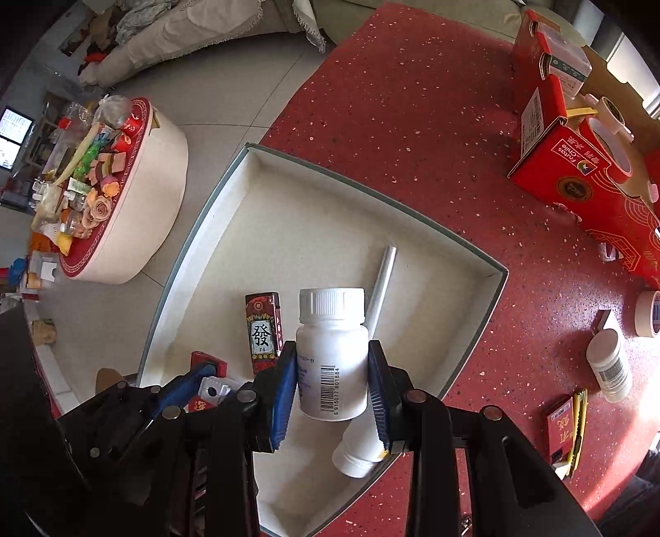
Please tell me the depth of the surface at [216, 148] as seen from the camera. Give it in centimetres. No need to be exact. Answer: 89
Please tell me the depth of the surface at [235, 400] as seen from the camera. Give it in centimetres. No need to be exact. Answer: 8
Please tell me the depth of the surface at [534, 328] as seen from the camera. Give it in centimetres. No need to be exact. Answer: 16
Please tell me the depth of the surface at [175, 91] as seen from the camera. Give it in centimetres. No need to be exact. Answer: 102
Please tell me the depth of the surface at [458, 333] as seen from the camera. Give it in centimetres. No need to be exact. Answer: 16
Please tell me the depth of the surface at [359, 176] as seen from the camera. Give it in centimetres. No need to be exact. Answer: 19
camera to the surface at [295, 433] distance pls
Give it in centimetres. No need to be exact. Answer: 18
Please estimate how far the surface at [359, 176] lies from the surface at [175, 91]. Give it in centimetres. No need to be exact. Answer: 170
